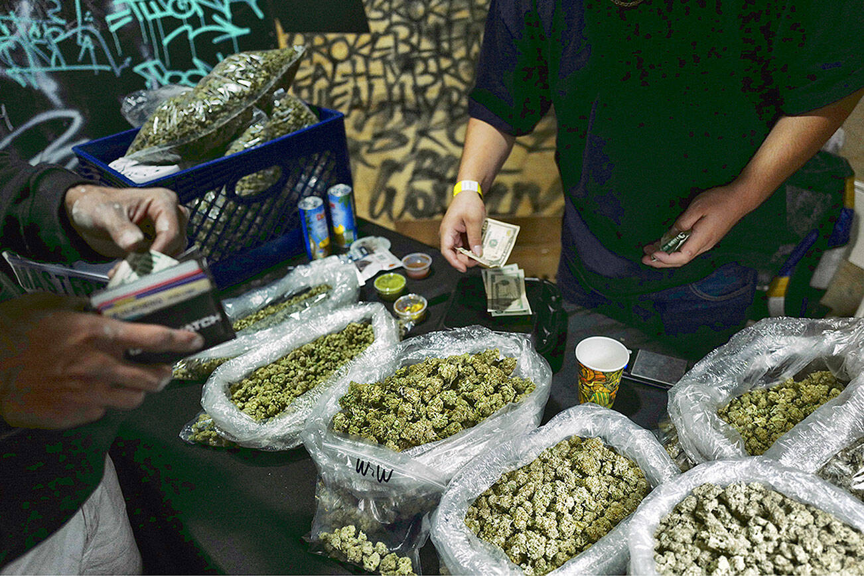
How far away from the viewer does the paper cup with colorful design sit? 0.821 m
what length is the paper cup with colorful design 0.096 m
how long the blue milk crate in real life 0.516 m
